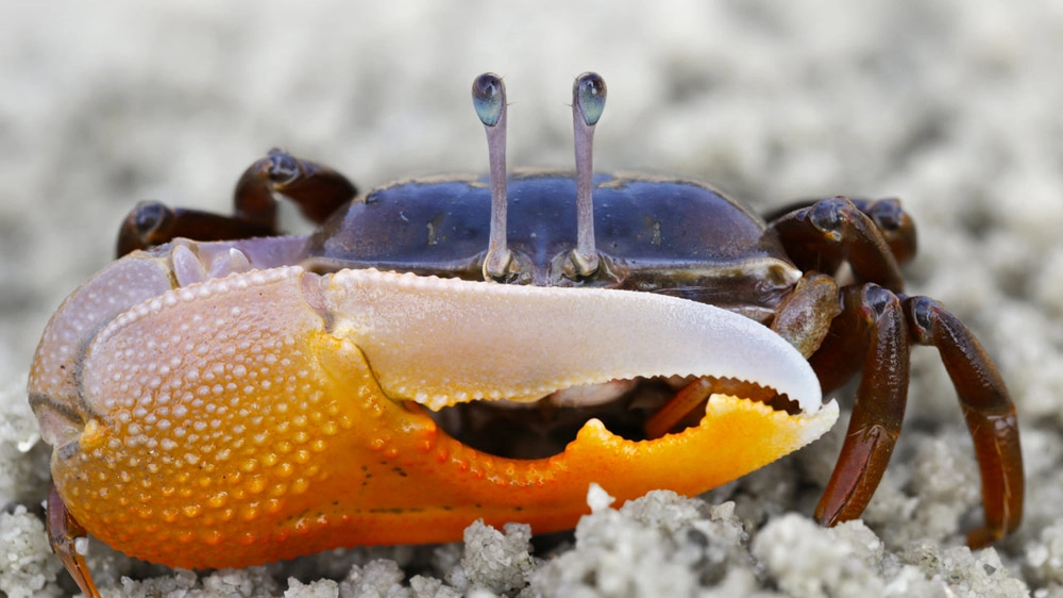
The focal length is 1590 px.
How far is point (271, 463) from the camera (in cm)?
6.2
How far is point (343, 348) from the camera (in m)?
0.062
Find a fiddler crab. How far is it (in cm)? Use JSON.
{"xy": [475, 355], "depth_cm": 6.1}
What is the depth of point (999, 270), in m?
0.089
